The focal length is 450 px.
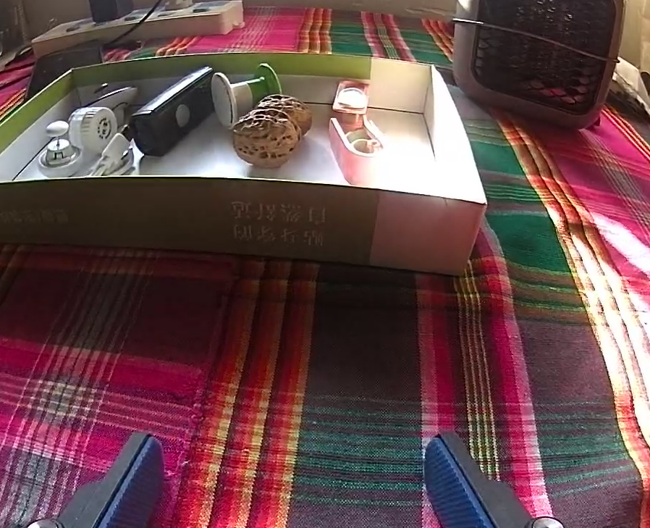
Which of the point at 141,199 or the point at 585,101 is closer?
the point at 141,199

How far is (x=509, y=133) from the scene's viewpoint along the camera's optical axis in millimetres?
268

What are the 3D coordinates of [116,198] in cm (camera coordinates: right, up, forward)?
(-7.6, 2.6, 15.2)

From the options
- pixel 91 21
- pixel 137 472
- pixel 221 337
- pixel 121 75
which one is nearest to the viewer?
pixel 137 472

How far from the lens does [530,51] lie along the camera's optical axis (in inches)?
9.98

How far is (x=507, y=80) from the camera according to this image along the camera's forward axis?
27.2 cm

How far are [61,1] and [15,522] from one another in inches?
27.35

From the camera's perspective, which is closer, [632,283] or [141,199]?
[141,199]

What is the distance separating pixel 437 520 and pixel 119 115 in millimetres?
267

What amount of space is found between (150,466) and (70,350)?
0.214ft

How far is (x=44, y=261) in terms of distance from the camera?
165 millimetres

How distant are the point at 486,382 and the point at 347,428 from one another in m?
0.05

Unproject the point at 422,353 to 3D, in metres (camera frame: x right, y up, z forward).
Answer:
(0.032, -0.029, 0.143)

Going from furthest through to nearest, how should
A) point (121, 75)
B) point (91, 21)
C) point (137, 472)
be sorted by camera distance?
point (91, 21)
point (121, 75)
point (137, 472)

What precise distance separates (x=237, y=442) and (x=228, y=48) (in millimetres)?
356

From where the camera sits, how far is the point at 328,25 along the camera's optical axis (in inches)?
17.49

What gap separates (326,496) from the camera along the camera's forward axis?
4.21 inches

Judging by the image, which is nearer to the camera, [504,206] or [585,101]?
[504,206]

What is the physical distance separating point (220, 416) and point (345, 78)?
0.695 feet

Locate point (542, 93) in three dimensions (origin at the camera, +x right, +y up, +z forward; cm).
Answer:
(15.1, 12.2, 26.8)

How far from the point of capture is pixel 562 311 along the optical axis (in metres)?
0.16

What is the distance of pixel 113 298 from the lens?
153 mm

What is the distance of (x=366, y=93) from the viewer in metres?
0.24
